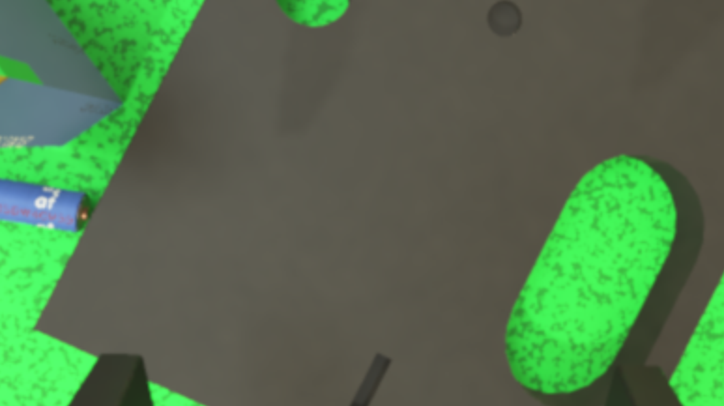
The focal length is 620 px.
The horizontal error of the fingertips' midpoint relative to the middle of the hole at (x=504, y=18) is 8.8 cm.
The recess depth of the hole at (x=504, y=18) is 0.3 cm.
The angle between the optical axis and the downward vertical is 8°.
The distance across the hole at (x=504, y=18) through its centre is 1.0 cm.
